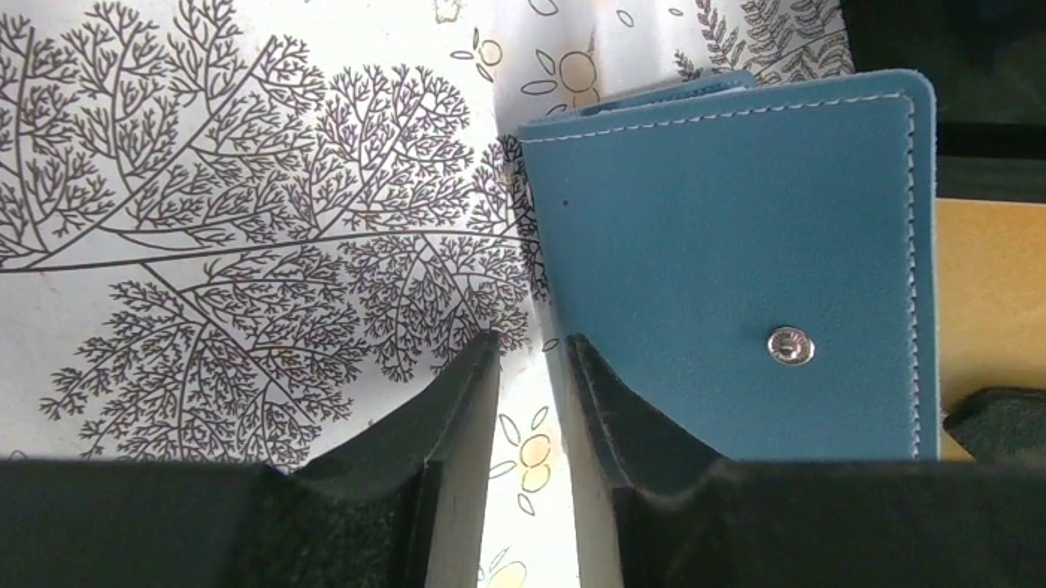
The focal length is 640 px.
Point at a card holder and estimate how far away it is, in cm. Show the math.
Location: (734, 199)
Edge pixels: (547, 271), (932, 264)
Size in the image = sqrt((932 - 547)**2 + (271 - 264)**2) = 385 px
Physical size ~ 7.8 cm
Depth = focal length * physical size / size in the image = 640 * 7.8 / 385 = 13.0 cm
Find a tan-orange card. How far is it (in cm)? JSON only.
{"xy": [1042, 264], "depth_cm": 11.2}
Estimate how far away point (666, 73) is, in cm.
17.1
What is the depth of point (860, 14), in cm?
20.9
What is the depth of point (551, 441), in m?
0.170
